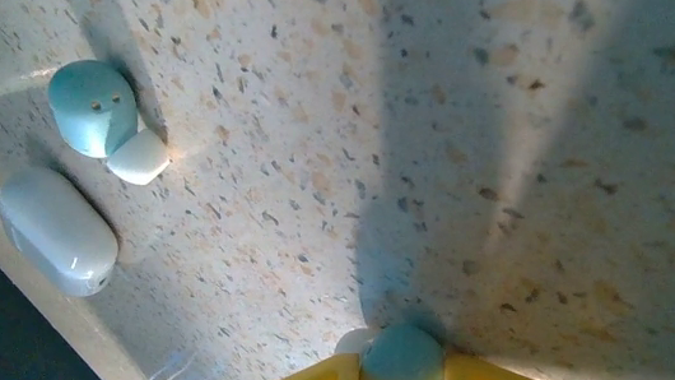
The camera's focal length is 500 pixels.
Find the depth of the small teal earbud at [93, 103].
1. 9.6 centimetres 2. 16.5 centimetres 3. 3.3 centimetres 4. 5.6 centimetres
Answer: 1
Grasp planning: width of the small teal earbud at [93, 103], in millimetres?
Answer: 15 millimetres
